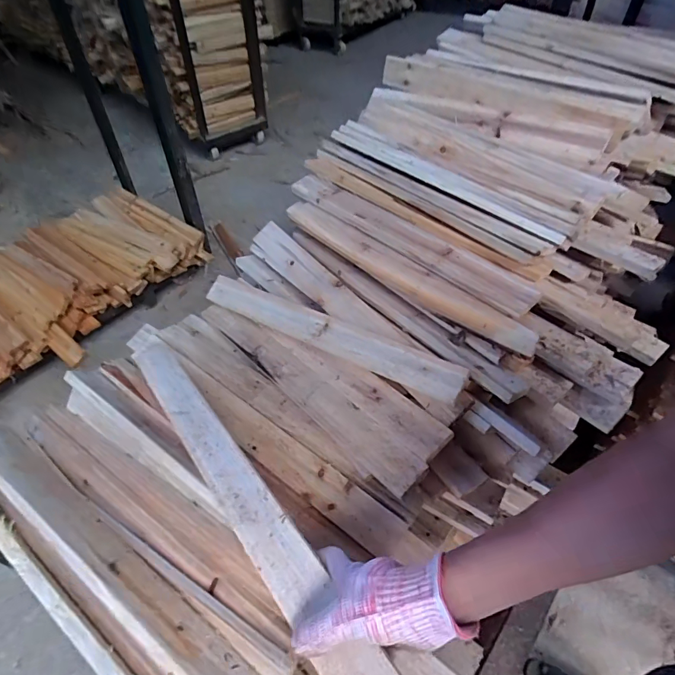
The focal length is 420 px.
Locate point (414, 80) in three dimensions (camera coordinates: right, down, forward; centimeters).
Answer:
(15.5, -51.9, 85.3)

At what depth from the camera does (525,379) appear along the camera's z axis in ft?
1.87

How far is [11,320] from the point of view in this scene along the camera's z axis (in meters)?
1.28

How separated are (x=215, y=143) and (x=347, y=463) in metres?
2.17

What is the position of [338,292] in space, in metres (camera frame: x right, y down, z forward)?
(0.001, -0.073, 0.685)

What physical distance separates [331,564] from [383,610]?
9.1 cm

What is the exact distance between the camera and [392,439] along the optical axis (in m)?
0.54

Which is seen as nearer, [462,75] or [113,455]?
[113,455]

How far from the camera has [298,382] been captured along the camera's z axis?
0.63 meters

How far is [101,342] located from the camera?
149.2 cm

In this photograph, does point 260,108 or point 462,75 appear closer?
point 462,75

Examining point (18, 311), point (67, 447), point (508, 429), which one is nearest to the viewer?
point (508, 429)

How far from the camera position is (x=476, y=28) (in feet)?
3.44

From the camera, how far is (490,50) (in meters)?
0.95

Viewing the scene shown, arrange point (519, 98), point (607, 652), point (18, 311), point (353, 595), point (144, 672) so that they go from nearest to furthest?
point (353, 595), point (144, 672), point (519, 98), point (607, 652), point (18, 311)

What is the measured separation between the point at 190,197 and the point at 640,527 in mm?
1502

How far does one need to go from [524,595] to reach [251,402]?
1.363 ft

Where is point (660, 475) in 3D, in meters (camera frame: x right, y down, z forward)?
(0.234, 0.100, 0.306)

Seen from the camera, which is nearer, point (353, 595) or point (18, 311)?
point (353, 595)

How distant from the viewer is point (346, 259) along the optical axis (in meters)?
0.71

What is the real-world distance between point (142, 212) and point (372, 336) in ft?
4.37

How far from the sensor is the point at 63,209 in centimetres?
211.1

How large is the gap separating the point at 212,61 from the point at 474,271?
216.8 centimetres
